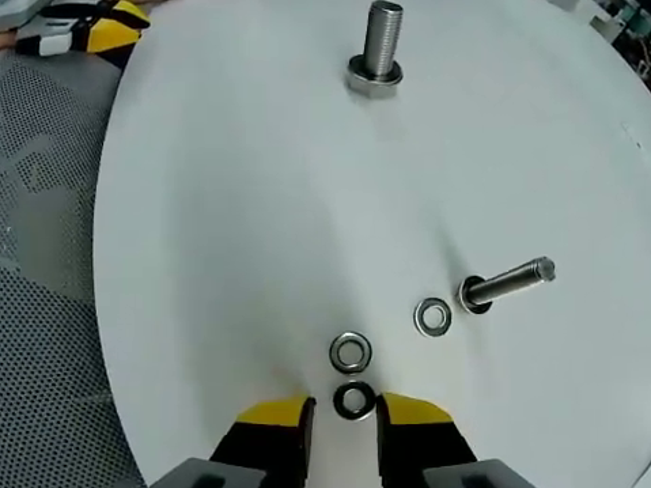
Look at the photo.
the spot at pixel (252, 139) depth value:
165 millimetres
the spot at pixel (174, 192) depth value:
154 millimetres
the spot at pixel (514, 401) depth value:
114 millimetres
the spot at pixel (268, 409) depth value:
89 millimetres
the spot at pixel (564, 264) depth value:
140 millimetres
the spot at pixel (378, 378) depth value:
121 millimetres
